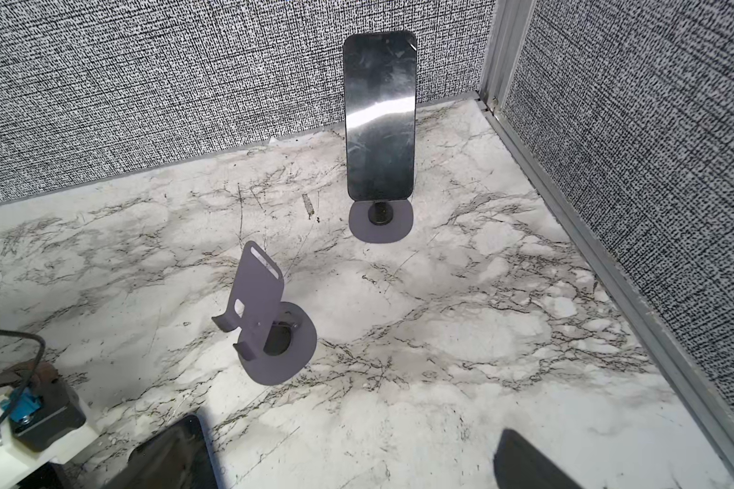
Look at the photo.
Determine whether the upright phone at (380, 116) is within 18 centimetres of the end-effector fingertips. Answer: no
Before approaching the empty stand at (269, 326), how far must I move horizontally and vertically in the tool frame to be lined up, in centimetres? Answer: left: 6.6 centimetres, down: 6.9 centimetres
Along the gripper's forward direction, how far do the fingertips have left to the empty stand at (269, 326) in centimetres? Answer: 15.7 centimetres
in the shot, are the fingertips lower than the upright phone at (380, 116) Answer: yes
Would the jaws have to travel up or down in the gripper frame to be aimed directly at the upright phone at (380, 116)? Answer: up
